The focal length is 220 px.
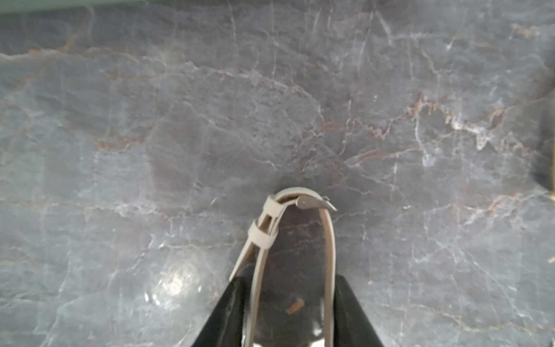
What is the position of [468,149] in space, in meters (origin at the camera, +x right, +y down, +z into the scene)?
(0.085, -0.010, 0.093)

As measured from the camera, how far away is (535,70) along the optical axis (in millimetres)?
89

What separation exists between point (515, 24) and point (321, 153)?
9.9 cm

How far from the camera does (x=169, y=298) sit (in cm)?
10.2

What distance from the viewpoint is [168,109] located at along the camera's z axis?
0.10m

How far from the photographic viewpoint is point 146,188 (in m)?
0.10

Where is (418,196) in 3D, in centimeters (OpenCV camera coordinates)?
(6.3, 0.9, 9.5)

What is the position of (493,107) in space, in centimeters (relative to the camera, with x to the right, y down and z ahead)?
(9.6, -2.7, 9.1)

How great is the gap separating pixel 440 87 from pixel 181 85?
11.1 cm

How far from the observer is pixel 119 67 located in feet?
0.31

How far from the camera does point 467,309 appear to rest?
9.9cm

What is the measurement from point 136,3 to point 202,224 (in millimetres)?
90

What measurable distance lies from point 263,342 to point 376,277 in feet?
0.19

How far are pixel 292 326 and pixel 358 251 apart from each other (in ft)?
0.14

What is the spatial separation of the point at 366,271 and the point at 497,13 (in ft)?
0.39

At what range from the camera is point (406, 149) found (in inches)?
3.69

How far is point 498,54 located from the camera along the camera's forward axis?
89 millimetres

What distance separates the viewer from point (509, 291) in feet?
0.32
